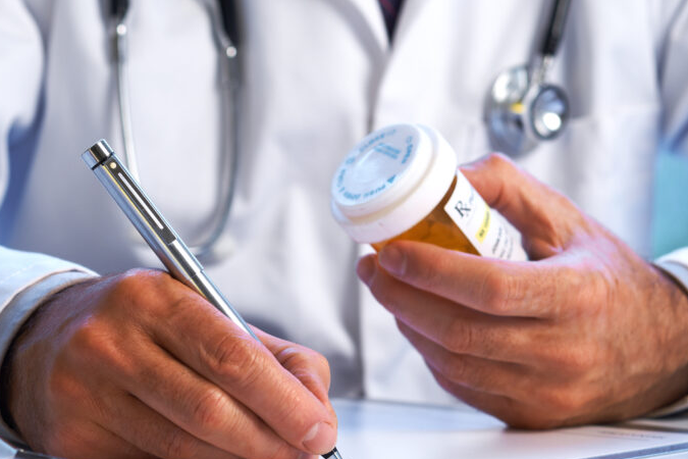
Query: What's the depth to the prescription pill bottle at pixel (415, 196)? Tell me briefly.
Result: Around 43.7 cm.
Query: The silver ballpoint pen at pixel (167, 241): less than 30 cm from camera?
Result: nope
Query: What's the front-to-back distance from the spot at pixel (565, 295) to the spot at pixel (615, 138), relative to the camera? Tell me briefly.
Result: Around 23.7 cm, I think.
